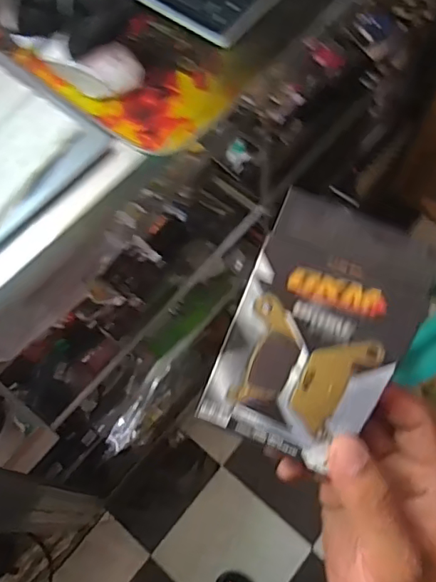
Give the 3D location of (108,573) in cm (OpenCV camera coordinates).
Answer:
(-25.7, 66.4, 126.6)

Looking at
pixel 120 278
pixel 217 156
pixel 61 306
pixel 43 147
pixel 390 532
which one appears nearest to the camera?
pixel 390 532

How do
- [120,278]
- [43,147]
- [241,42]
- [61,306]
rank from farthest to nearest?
[120,278] > [61,306] > [241,42] > [43,147]

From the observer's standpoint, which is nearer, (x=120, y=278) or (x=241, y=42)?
(x=241, y=42)

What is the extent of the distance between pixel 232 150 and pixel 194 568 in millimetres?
973

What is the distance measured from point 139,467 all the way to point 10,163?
1025 millimetres

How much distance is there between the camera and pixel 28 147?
1.674 feet

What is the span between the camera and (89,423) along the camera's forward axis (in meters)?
1.076

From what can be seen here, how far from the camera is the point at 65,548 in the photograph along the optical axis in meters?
1.243

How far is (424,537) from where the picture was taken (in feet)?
0.876

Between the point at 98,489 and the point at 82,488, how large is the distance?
38 millimetres

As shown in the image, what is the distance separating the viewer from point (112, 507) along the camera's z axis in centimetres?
133.1

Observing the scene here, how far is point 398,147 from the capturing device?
1427 millimetres

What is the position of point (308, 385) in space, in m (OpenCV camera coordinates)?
(0.046, 0.047, 0.266)

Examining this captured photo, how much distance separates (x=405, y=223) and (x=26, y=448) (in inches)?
47.93

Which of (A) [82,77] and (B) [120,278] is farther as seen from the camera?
(B) [120,278]

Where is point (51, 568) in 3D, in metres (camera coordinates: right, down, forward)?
(-0.378, 0.630, 1.223)

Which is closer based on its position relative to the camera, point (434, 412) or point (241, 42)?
point (241, 42)

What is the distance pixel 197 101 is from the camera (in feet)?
1.801

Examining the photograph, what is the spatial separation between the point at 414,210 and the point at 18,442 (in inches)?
48.61

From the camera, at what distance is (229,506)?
1330mm

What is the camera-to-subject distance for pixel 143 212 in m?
0.974

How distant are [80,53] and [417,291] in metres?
0.435
